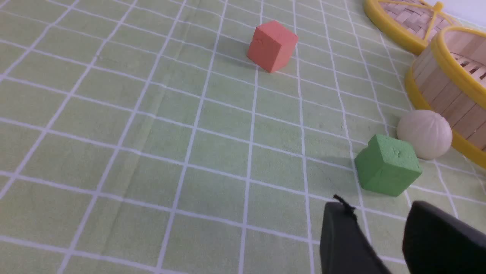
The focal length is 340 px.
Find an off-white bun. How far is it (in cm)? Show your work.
Location: (424, 134)
Edges: (406, 113), (446, 152)
Span in pixels = sqrt((446 - 406)^2 + (152 - 113)^2) = 56 px
Actual span ≈ 5.3 cm
Distance from the camera = focal length * actual span / span in pixels = 340 * 5.3 / 56 = 32.2 cm
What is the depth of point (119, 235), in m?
0.202
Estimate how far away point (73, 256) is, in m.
0.187
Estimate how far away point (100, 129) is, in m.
0.248
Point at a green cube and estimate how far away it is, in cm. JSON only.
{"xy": [387, 165], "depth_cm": 26.8}
